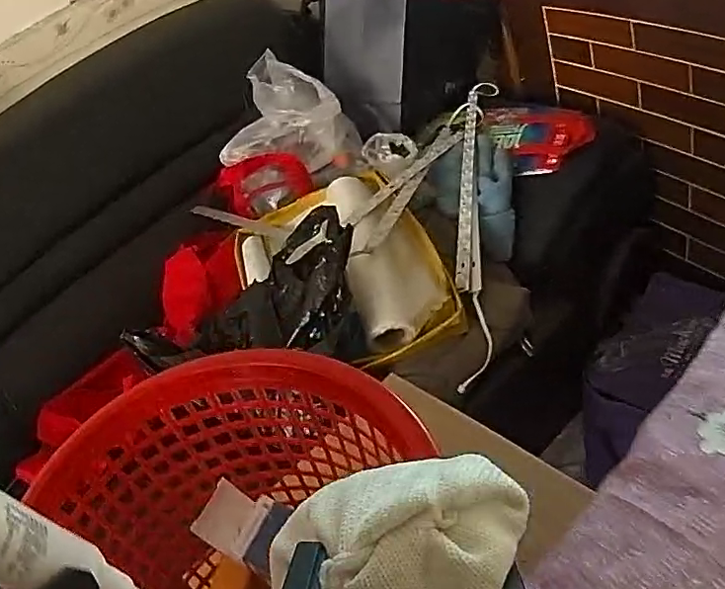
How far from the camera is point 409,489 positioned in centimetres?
10.0

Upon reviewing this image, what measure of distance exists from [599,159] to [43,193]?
2.909ft

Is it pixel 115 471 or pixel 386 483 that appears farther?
pixel 115 471

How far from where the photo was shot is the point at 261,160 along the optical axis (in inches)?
36.77

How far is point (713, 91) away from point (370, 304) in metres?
0.597

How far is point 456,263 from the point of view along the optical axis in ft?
2.495

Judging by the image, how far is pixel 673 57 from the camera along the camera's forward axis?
0.785m

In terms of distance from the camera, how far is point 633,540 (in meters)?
0.190

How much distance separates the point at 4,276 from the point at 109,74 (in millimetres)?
396

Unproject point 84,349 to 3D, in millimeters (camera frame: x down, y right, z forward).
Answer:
(75, -457, 920)

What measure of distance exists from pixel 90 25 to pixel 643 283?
117.2 centimetres

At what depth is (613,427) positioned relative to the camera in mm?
856

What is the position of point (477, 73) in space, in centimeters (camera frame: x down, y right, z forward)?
(-43.3, 21.3, 110.5)

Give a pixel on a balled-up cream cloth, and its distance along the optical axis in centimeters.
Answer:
(413, 570), 8.9 centimeters

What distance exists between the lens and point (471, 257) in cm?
75.6

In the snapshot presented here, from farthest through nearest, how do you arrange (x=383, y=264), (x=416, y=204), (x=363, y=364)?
1. (x=416, y=204)
2. (x=383, y=264)
3. (x=363, y=364)

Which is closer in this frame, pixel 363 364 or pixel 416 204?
pixel 363 364

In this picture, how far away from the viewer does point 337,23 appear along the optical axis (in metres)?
0.980
